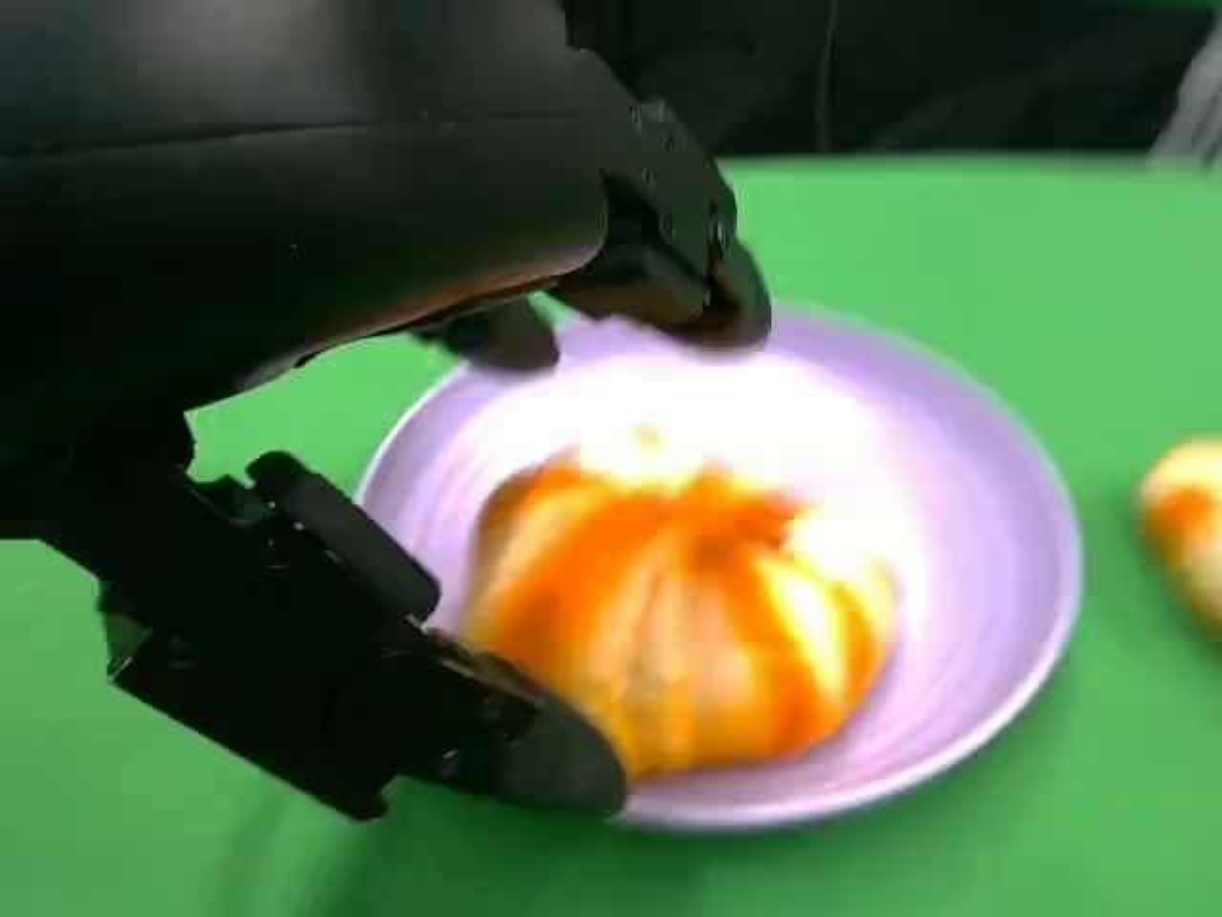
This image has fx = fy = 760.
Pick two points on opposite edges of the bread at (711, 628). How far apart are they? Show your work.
Physical size ≈ 9.5 cm
Edges: (523, 473), (835, 731)
Size in pixels = √((835 - 523)² + (731 - 473)²) = 405 px
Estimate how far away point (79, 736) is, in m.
0.190
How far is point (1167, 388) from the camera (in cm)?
29.1
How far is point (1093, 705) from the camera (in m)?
0.190
